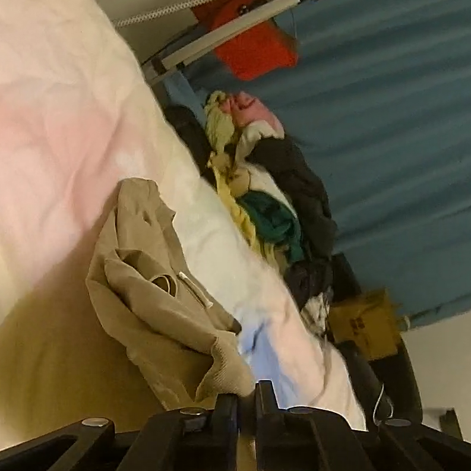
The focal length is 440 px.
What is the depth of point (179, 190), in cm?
61.8
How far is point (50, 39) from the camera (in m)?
0.396
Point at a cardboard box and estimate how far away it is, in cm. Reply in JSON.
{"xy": [366, 320], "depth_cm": 195.8}
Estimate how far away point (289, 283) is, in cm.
149.7
